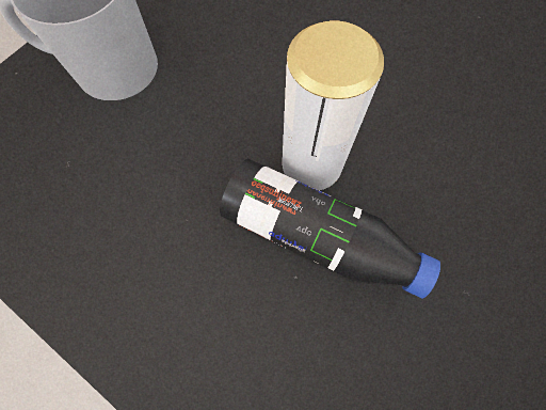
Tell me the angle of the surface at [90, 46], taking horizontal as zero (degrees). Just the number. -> 88
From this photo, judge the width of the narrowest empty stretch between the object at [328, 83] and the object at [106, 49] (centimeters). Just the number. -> 15.1
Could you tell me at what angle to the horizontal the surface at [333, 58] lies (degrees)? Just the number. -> 0
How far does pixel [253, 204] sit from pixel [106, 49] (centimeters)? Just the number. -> 17.7
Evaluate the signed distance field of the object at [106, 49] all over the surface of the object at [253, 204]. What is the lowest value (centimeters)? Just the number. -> 14.3
